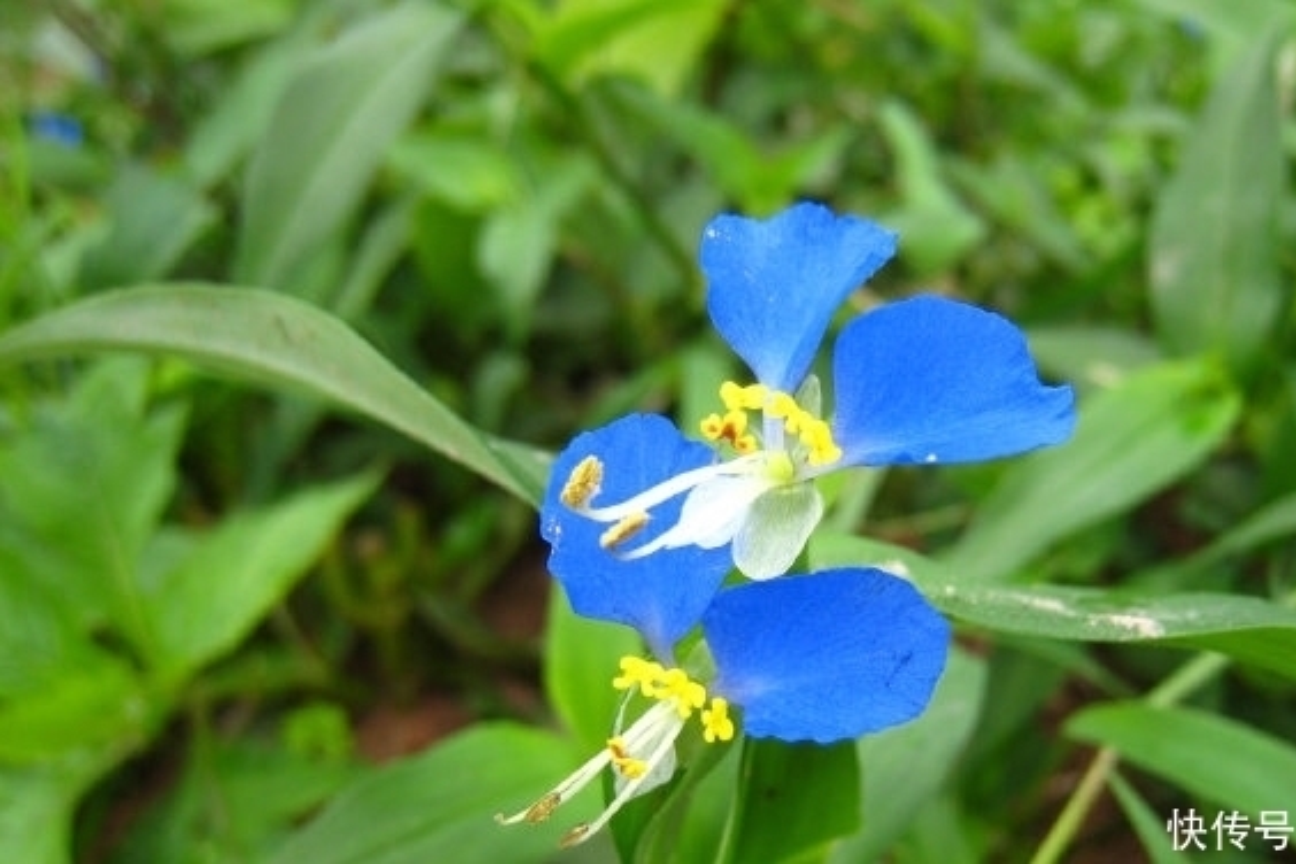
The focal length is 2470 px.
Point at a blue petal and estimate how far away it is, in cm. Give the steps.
Location: (940, 387)
Edges: (835, 375), (1071, 403)
Size in pixels = √((1071 − 835)² + (403 − 375)²) = 238 px
Real size ≈ 1.2 cm
Depth = focal length × real size / size in pixels = 2470 × 1.2 / 238 = 12.5 cm
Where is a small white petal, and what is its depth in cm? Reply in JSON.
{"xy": [777, 529], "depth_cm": 12.7}
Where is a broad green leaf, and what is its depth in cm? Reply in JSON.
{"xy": [1193, 628], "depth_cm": 13.0}
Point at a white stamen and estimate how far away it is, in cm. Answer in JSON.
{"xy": [674, 488], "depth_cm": 12.6}
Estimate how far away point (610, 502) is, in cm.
12.9
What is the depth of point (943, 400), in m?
0.125
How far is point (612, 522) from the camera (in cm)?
12.7
